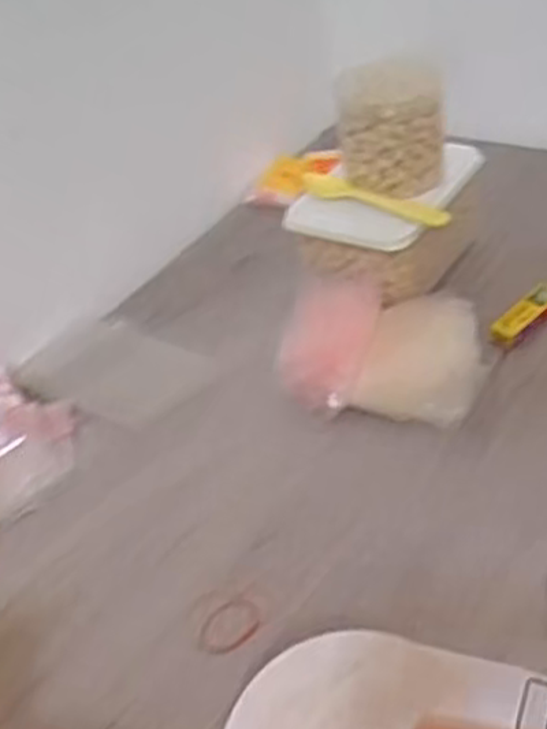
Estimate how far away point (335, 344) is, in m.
0.766
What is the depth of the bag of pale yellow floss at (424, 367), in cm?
78.9
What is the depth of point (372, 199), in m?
0.839
